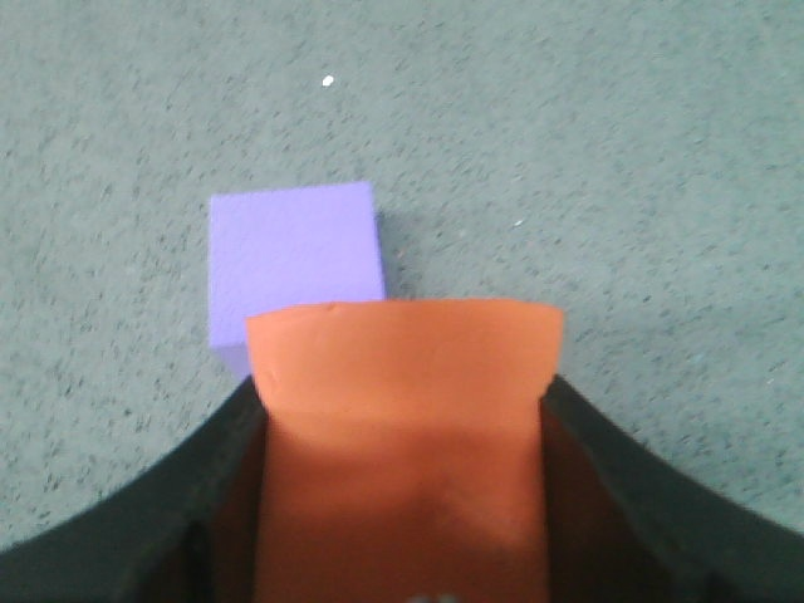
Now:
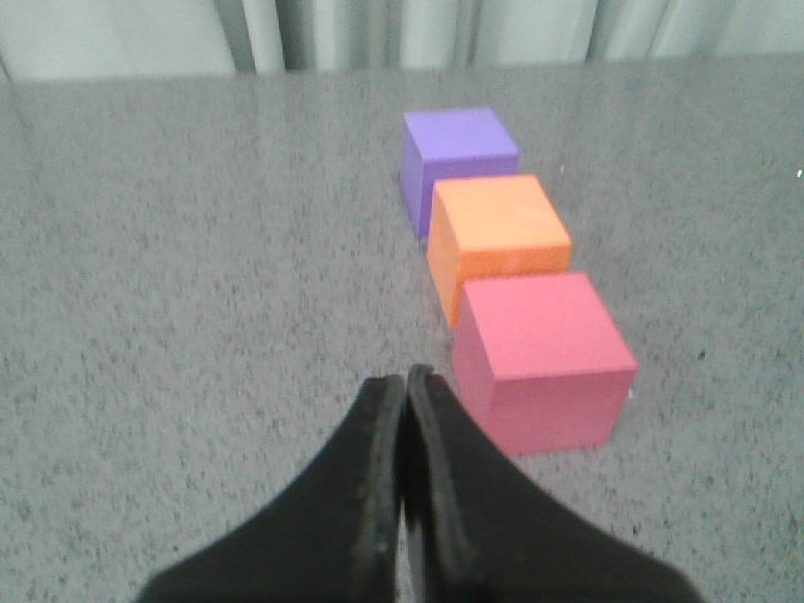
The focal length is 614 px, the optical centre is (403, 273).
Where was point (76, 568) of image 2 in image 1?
out of view
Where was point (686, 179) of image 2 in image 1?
[717, 265]
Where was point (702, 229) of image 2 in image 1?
[711, 399]
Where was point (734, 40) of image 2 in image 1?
out of view
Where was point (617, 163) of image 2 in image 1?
[610, 221]
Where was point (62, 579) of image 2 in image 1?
out of view
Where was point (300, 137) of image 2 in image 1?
[119, 139]
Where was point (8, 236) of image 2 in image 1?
out of view
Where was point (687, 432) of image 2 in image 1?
out of view
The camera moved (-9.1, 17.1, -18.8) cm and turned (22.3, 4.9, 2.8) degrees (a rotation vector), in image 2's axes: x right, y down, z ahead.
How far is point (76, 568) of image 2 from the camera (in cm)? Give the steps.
Same point in image 1: out of view, so can't triangulate
Estimated depth ≈ 23.9 cm
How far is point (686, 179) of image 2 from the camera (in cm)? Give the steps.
Same point in image 1: (717, 265)
Lens distortion: small
Without the rotation = (717, 265) rotated by (-22.3, -4.9, -2.8) degrees = (677, 495)
Shift in y = 495 - 179 = 316 px
Pixels from centre = 495 - 273 = 222 px
Depth = (focal length * move down - pixels from centre * move ahead) / shift = (614 * 17.1 - 222 * (-18.8)) / 316 = (10499.4 - (-4173.6)) / 316 = 14673 / 316 = 46.4 cm
